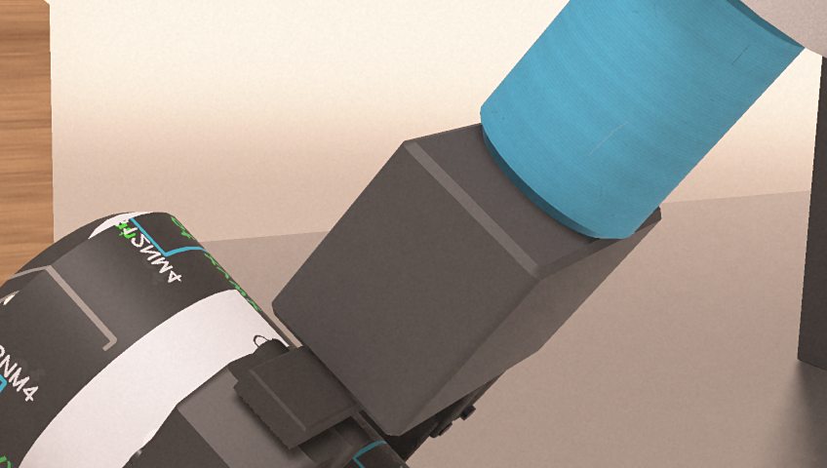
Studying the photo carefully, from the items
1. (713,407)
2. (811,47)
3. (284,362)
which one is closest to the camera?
(811,47)

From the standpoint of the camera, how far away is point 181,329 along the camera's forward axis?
1.183 ft

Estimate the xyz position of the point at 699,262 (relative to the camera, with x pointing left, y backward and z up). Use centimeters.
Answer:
(-80.5, -454.0, -8.1)

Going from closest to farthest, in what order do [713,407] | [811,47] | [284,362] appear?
[811,47] < [284,362] < [713,407]

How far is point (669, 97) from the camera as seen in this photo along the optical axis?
303mm

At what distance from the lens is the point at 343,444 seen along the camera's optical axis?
317 millimetres

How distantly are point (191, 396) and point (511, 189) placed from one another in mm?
74

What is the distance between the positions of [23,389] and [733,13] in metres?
0.17

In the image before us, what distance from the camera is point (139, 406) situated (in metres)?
0.35

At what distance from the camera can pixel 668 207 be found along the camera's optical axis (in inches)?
209.67

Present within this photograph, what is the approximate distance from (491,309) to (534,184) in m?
0.03

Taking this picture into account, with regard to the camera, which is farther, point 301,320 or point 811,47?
point 301,320

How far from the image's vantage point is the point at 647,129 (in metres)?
0.31

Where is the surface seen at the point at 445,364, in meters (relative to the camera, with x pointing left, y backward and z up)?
(-0.006, -0.306, -0.025)

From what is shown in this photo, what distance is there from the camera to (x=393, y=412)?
312 mm

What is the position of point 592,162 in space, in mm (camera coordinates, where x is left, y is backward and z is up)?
(-34, -310, 14)

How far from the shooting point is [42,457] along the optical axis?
1.170 feet

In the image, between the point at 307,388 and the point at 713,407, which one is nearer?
the point at 307,388

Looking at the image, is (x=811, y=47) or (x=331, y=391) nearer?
(x=811, y=47)

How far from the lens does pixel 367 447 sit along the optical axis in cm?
36.6

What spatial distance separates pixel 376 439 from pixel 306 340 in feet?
0.21

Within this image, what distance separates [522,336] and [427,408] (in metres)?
0.04

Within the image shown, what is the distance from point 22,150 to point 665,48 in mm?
1040
